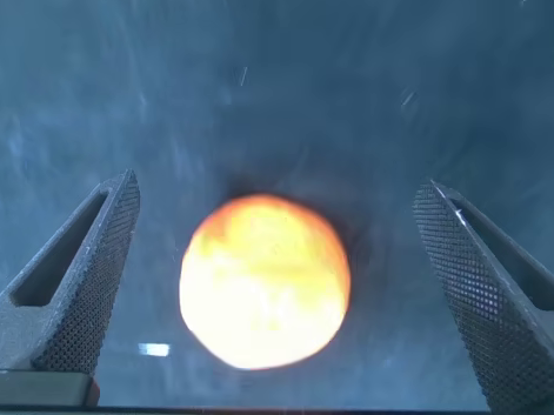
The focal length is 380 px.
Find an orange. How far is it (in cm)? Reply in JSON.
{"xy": [265, 275], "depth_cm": 14.4}
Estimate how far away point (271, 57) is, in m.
0.147
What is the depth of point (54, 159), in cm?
17.4
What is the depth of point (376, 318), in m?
0.211
